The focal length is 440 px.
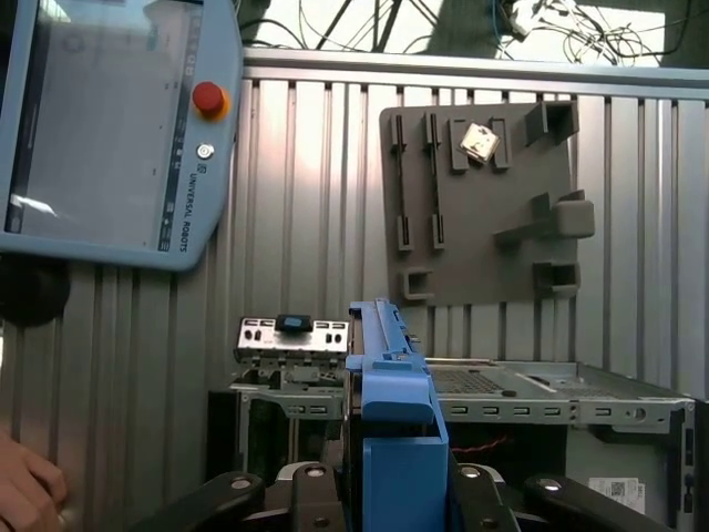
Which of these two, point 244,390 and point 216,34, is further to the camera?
point 216,34

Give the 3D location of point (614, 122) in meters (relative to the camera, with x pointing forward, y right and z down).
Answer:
(0.495, 0.296, -0.171)

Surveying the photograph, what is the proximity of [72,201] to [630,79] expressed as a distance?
62.2 centimetres

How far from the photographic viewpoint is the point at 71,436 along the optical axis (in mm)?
460

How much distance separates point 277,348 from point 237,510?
9.70 inches

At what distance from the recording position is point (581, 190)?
48.6cm

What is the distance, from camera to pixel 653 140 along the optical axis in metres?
0.50

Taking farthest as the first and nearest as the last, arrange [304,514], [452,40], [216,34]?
[452,40]
[216,34]
[304,514]

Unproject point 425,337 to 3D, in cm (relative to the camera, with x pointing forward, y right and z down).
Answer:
(47.8, 7.8, 7.1)

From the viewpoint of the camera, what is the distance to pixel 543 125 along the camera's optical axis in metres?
0.45

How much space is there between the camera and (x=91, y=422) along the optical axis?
0.46 m

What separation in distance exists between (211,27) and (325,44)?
984 mm

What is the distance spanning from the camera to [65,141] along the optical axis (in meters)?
0.44

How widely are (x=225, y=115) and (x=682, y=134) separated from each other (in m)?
0.51

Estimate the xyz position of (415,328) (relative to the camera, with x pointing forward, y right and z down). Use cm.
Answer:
(47.7, 6.7, 6.2)

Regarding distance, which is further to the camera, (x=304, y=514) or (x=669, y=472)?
(x=669, y=472)

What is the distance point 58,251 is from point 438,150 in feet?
1.32

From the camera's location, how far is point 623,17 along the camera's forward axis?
135.3 cm

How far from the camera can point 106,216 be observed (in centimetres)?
43.8

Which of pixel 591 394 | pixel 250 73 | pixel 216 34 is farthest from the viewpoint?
pixel 250 73

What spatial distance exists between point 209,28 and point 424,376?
1.516 ft

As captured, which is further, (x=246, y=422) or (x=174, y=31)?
(x=174, y=31)

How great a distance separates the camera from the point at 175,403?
1.527ft
